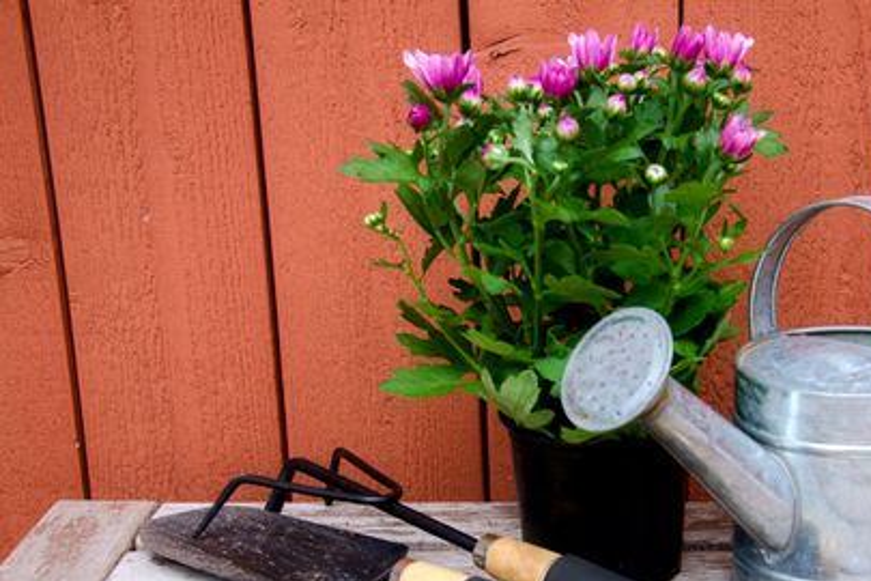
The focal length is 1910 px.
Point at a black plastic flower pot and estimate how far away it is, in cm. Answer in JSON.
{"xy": [603, 502], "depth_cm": 112.2}
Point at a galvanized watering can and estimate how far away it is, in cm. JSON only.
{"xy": [826, 442], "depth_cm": 106.1}
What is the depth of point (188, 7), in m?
1.297
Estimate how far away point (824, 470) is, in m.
1.065
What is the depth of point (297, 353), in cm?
135.5
